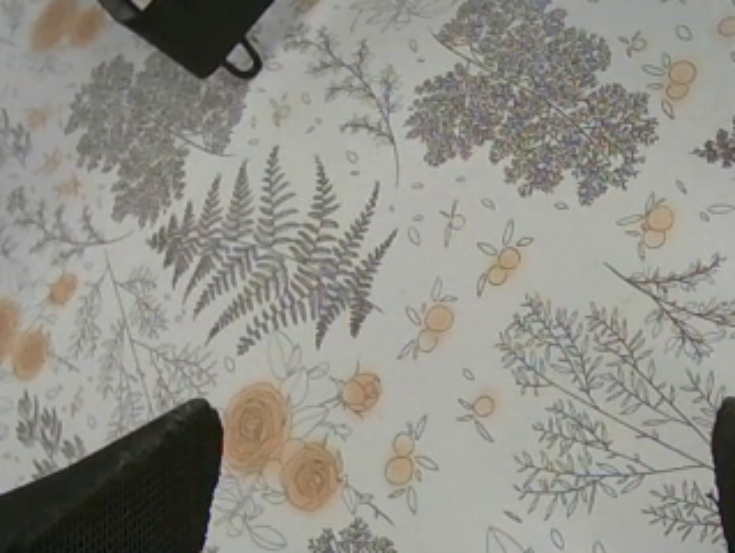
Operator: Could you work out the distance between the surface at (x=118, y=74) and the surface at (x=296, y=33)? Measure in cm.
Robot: Roughly 13.7 cm in a straight line.
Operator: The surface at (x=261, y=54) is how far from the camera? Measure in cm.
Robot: About 48.3 cm from the camera.
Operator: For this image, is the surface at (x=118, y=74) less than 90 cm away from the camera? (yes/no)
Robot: yes
